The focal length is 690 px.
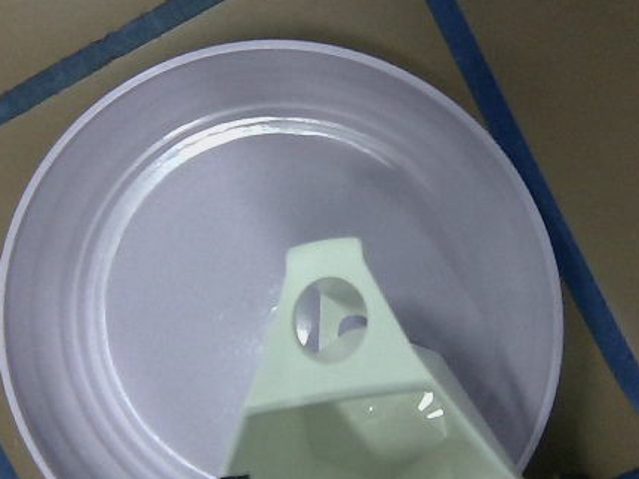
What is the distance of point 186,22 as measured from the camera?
10.21 inches

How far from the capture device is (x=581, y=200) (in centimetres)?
25.0

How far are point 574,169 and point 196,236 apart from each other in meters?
0.144

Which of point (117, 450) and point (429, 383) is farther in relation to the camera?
point (117, 450)

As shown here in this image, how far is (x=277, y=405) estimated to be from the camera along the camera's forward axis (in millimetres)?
219

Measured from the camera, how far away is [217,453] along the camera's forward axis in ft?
0.891

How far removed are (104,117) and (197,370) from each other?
10.1 centimetres

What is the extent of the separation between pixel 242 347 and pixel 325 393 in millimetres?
61

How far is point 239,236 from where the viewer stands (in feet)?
0.864

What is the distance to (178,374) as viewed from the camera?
271 millimetres

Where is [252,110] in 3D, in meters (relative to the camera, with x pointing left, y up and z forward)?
(0.024, 0.047, 0.254)

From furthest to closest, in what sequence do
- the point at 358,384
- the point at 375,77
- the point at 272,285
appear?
the point at 272,285, the point at 375,77, the point at 358,384

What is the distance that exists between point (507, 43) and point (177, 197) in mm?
136

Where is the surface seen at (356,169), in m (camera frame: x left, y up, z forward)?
(-0.014, 0.026, 0.255)

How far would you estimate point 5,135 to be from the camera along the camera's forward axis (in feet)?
0.889

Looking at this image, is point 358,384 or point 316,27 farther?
point 316,27

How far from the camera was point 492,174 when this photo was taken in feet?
0.789

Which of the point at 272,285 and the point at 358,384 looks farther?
the point at 272,285

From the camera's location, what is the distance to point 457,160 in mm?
244

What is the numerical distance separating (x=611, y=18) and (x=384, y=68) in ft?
0.281

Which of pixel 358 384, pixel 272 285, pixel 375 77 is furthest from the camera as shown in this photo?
pixel 272 285

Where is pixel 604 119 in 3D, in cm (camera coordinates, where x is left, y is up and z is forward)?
(-10.4, 4.4, 24.7)

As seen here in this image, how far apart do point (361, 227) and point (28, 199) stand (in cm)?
12.0
